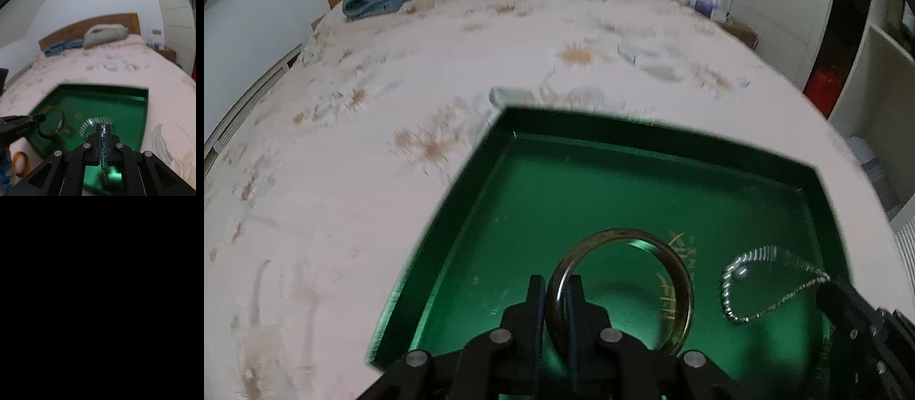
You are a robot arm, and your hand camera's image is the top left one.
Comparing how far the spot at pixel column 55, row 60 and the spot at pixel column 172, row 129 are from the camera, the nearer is the spot at pixel column 172, row 129.
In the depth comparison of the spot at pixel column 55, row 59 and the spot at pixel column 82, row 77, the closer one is the spot at pixel column 82, row 77.
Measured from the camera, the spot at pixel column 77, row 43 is 110.2 cm away.
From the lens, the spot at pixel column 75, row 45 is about 110.8 cm away.
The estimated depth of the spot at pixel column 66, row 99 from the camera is 28.8 cm.
